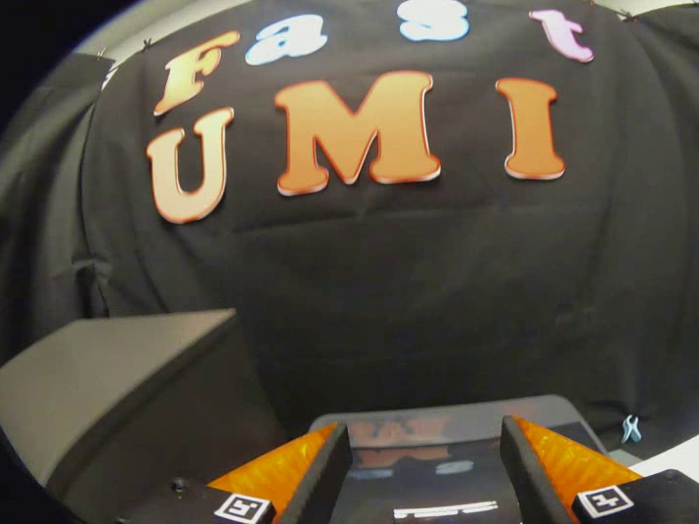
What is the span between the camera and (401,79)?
0.645 meters

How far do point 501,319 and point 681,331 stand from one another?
0.683 metres

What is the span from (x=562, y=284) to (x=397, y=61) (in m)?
0.803

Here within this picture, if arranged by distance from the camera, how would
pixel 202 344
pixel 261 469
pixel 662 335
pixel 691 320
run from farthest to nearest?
pixel 662 335 → pixel 691 320 → pixel 202 344 → pixel 261 469

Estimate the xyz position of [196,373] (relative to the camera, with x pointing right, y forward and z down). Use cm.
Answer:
(-15.7, 26.2, 11.5)

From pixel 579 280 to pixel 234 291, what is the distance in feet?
3.034

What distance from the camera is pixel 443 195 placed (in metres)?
0.684

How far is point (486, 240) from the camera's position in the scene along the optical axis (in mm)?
687

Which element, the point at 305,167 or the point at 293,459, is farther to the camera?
the point at 305,167

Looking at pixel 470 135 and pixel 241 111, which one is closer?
pixel 470 135

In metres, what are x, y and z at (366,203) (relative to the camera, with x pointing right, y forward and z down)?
(0.034, 0.715, -0.153)

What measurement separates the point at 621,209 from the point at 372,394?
91.6cm

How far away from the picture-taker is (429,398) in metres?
0.782

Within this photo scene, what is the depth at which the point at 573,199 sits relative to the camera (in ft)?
2.067

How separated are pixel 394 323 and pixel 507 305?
11.50 inches

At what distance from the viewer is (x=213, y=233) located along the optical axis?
0.794 meters

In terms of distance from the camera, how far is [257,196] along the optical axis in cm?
75.0

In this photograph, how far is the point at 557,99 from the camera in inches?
23.10

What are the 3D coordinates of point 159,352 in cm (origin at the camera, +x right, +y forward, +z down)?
(-18.8, 24.7, 8.8)

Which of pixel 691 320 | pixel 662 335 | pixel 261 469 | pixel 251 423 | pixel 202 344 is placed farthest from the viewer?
pixel 662 335

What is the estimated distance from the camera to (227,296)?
0.824 metres

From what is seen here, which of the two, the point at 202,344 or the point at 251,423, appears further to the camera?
the point at 251,423

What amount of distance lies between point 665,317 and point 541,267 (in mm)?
524
